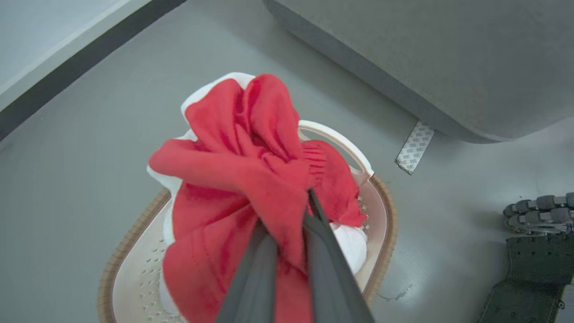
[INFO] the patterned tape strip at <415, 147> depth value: 0.452 metres
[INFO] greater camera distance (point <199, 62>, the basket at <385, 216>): point <199, 62>
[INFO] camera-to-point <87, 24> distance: 0.388 metres
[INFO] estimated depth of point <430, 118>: 0.399 metres
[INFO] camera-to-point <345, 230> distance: 0.224 metres
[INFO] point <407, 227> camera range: 0.404 metres
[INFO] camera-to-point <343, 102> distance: 0.474 metres
